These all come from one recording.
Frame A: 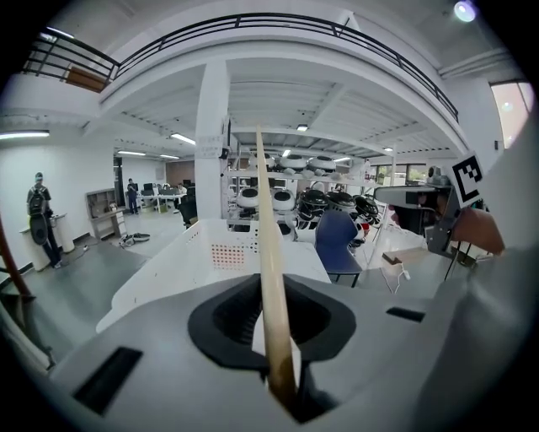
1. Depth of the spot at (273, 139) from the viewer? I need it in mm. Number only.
1293
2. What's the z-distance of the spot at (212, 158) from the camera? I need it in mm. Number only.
1038
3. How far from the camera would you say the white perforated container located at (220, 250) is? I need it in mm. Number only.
435
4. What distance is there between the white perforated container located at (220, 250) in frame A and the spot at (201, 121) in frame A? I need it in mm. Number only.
1178
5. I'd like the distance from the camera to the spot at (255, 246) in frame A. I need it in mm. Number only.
425
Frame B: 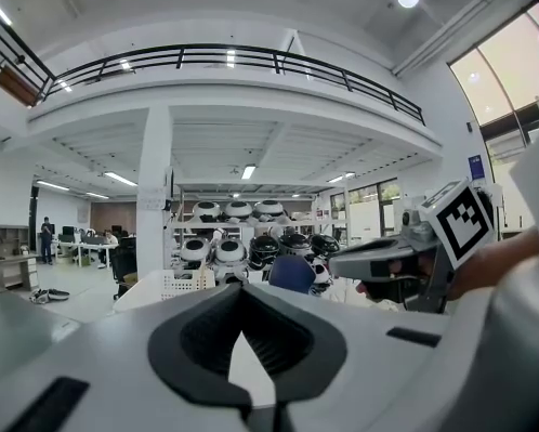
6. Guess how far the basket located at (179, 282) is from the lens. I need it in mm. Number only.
584
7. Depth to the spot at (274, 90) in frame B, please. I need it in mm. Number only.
1544
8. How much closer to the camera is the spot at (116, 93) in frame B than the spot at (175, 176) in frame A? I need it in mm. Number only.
3403
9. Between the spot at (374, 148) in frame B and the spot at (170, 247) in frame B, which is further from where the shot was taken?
spot at (374, 148) in frame B
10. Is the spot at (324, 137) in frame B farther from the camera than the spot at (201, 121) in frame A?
Yep
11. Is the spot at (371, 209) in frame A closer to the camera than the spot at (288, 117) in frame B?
Yep
